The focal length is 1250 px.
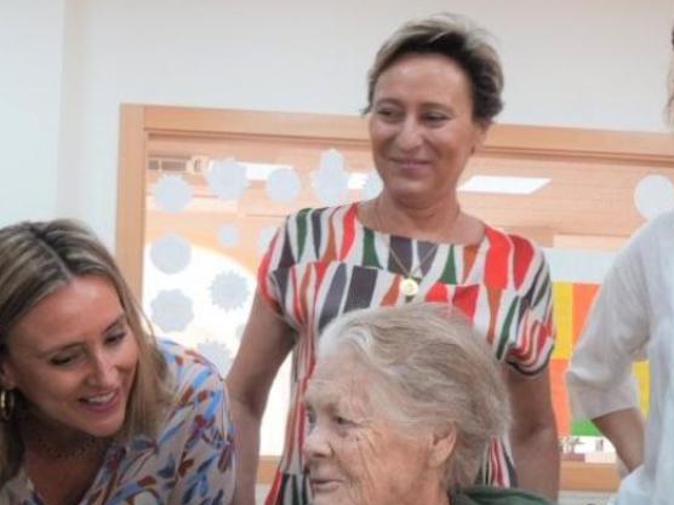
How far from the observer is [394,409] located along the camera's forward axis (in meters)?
1.65

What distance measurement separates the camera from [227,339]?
4.34m

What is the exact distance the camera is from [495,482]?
1.90m

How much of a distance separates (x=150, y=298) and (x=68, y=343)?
278 centimetres

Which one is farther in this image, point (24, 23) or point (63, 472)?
point (24, 23)

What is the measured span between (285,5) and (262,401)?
2572 mm

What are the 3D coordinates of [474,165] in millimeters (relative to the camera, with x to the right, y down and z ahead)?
(507, -315, 4638)

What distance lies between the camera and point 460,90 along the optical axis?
207 centimetres

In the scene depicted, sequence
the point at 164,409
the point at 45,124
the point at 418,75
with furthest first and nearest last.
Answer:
the point at 45,124
the point at 418,75
the point at 164,409

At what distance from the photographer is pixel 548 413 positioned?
211 cm

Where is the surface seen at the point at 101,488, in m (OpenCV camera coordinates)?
(-0.32, 0.32, 1.66)

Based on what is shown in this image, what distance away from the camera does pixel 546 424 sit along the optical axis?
2.12 metres

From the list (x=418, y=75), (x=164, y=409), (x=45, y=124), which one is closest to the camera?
(x=164, y=409)

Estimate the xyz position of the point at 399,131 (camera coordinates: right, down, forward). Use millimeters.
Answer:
(101, -193, 2048)

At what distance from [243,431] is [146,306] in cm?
224

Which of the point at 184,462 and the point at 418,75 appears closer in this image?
the point at 184,462

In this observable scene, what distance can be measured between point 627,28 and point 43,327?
11.5 ft

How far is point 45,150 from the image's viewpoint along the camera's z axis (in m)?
4.14

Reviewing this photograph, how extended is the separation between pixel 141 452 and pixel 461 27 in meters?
0.90

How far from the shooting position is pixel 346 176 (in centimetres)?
447

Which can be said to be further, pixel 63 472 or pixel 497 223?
pixel 497 223

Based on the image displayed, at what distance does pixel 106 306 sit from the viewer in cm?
160

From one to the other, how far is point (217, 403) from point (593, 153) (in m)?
3.07
